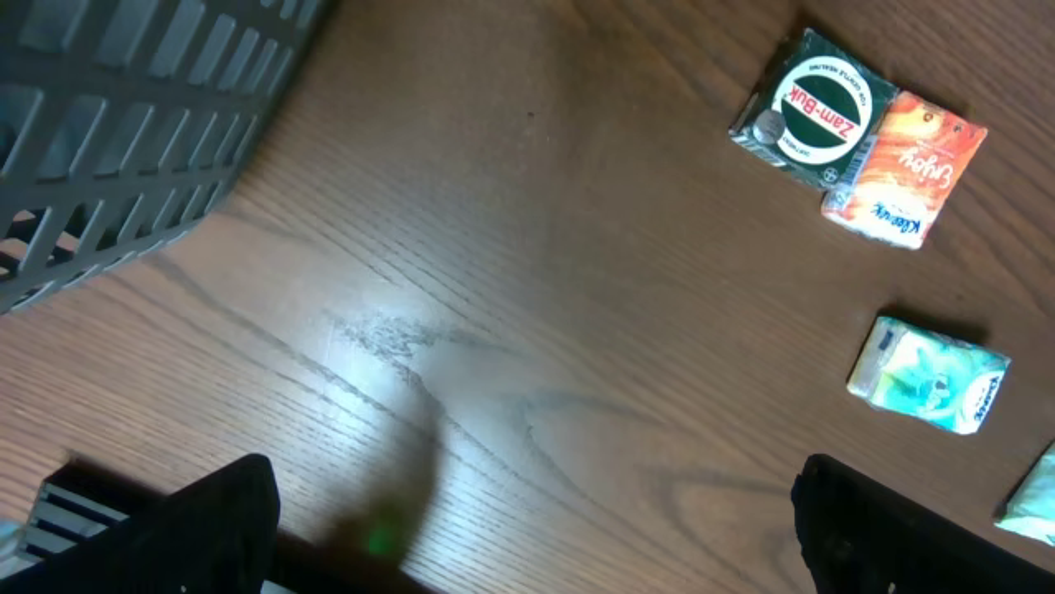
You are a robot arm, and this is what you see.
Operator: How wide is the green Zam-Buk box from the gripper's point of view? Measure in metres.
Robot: 0.069 meters.
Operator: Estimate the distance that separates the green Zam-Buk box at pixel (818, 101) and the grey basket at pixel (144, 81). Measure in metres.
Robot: 0.304 meters.
